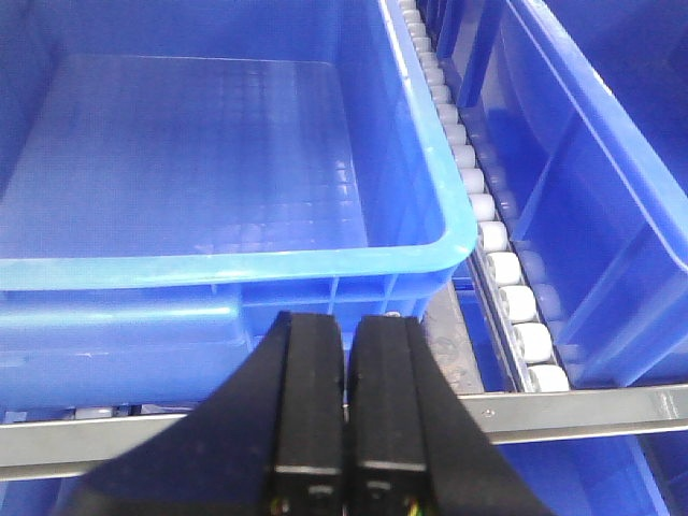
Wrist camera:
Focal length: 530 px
> Estimate the distance between the camera and the blue crate located at column 192, row 160.
About 49.5 cm from the camera.
> Can you estimate how far the blue crate located at column 192, row 160 is from the point at column 139, row 131?
~6.8 cm
> Estimate the real-world distance between the point at column 175, row 483 and the point at column 497, row 166.
About 47.4 cm.
> The point at column 63, row 237 or the point at column 49, row 455: which one is farther away from the camera?
That's the point at column 63, row 237.
> From this vantage point, how far off is the point at column 139, row 131?
Maybe 51.6 cm.
